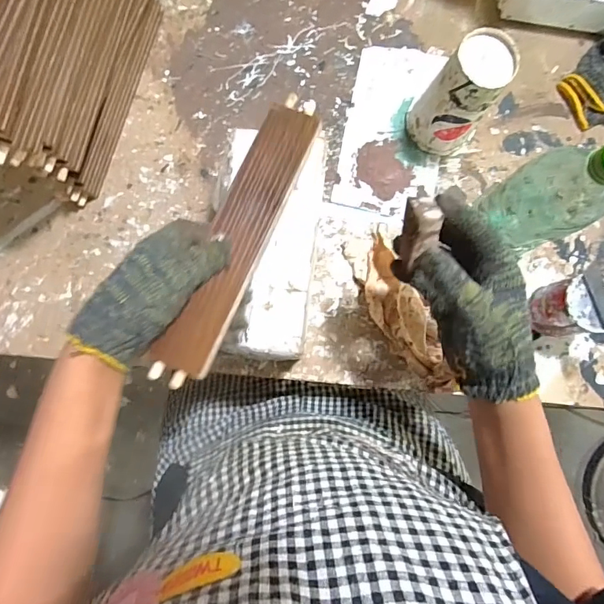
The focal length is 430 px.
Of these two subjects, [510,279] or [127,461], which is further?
[127,461]

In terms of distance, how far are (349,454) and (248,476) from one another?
0.253 ft

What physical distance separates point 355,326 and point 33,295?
0.395 m

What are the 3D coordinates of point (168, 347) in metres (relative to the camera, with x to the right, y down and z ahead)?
(-0.111, 0.038, 0.356)

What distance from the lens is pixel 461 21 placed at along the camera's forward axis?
563mm

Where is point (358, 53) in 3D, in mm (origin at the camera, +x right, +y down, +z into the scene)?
(74, -327, 560)

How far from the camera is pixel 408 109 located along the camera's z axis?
1.793ft

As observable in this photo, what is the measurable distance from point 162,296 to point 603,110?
594mm

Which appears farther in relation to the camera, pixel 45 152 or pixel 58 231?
pixel 58 231

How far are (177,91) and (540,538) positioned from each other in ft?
2.007

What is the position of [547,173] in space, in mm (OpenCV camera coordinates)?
(222, -116, 385)

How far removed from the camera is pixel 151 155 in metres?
0.540

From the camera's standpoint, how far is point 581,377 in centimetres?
52.3

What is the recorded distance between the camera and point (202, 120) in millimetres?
546

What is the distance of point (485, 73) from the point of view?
42.4 centimetres

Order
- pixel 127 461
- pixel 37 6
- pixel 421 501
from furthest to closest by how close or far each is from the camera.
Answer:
pixel 127 461 > pixel 37 6 > pixel 421 501

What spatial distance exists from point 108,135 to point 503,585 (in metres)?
0.572

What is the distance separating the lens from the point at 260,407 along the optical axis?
57.9cm

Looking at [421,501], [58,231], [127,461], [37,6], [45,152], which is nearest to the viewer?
[421,501]

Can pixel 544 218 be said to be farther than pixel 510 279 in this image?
Yes

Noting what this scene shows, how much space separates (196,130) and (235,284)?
28.5cm

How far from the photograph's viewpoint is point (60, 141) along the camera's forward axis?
17.20 inches

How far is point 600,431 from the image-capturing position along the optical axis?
4.533ft
